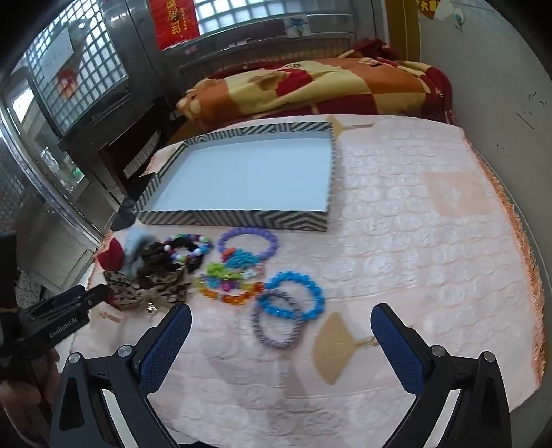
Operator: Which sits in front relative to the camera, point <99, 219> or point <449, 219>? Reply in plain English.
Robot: Point <449, 219> is nearer.
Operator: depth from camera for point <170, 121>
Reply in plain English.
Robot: It's 68.6 centimeters away.
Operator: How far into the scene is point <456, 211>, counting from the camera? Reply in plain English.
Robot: That's 22.8 centimeters.
